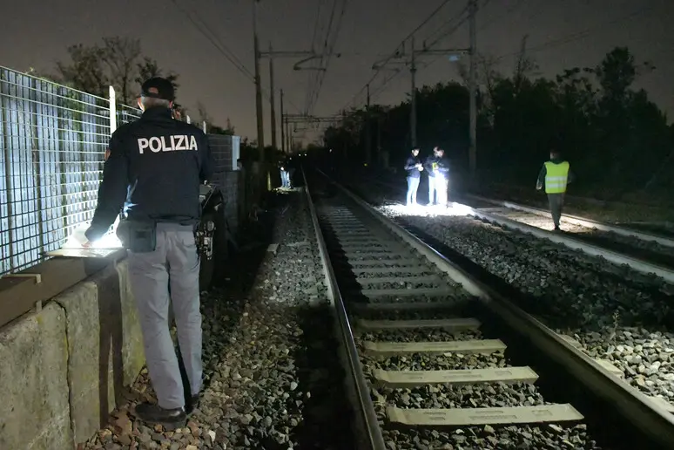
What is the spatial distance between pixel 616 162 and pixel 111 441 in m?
33.5

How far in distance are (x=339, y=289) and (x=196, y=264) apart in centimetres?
421

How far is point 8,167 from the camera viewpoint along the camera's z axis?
4.14 metres

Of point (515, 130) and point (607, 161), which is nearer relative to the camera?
point (607, 161)

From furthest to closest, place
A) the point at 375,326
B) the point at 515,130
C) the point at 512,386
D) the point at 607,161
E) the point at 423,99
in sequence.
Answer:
the point at 423,99 > the point at 515,130 > the point at 607,161 > the point at 375,326 > the point at 512,386

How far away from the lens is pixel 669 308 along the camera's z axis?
739 centimetres

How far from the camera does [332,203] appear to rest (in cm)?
2423

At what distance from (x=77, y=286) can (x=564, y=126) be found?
42920mm

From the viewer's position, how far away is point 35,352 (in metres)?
3.32

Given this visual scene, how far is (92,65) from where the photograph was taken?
3816cm

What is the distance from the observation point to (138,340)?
5.12 meters

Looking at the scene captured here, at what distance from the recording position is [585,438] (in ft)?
13.7

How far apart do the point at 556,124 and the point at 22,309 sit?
4377cm

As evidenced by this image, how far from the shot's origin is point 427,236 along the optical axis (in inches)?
541

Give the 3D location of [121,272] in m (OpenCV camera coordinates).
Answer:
(-1.64, 0.36, 4.84)

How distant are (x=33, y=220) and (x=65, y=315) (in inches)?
51.7

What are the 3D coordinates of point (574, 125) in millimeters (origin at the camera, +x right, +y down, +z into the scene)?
(15799, -6639, 42438)

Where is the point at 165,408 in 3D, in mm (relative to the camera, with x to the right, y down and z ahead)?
(-1121, 1201, 4176)

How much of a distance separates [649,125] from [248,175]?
2702 centimetres

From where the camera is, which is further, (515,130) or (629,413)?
(515,130)

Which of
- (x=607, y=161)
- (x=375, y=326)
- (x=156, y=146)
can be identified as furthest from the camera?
(x=607, y=161)

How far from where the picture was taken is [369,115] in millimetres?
69375

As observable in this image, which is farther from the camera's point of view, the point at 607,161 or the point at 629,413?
the point at 607,161
